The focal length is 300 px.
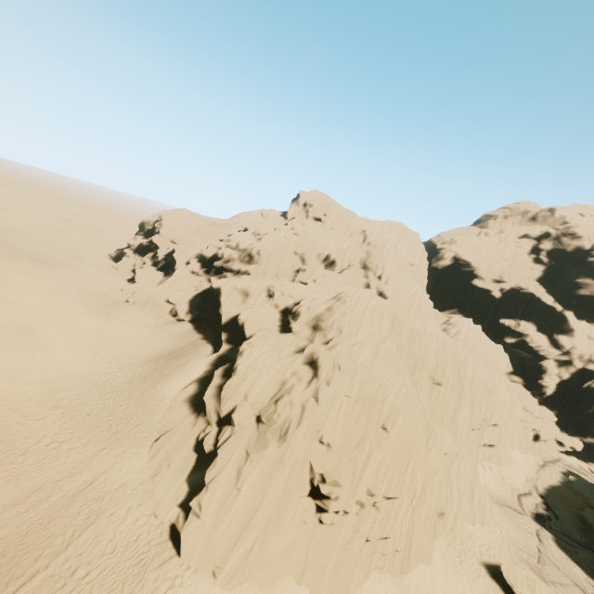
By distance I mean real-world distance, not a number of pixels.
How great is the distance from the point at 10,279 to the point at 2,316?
841cm

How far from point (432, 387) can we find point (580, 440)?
3537 centimetres

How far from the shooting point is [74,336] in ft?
92.9

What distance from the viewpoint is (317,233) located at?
45250 mm

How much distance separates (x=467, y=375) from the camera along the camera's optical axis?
1320 inches

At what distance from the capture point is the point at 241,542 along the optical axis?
48.5ft

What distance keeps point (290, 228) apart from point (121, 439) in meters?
35.6

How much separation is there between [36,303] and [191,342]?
15.4m

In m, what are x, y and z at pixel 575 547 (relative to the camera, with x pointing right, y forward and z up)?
(26.01, 27.70, -23.33)

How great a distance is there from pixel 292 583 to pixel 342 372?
11.1 metres

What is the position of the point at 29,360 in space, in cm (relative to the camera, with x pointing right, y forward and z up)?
(-2050, 2273, -487)

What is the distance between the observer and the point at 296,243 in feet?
145

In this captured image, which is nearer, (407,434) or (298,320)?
(407,434)

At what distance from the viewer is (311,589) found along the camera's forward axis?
1502 centimetres

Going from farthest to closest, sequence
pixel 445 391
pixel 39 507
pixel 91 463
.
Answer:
pixel 445 391
pixel 91 463
pixel 39 507

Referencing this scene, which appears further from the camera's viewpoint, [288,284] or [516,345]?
[516,345]

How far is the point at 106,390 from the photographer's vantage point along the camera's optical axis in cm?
2352

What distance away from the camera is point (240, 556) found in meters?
14.4

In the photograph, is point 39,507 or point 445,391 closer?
point 39,507

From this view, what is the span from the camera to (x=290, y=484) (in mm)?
16969

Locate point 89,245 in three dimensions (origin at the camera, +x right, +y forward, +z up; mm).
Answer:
(-54609, 78188, 13561)

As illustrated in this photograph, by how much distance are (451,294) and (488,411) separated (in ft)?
94.8

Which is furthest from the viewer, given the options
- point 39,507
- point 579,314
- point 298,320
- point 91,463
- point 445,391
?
point 579,314
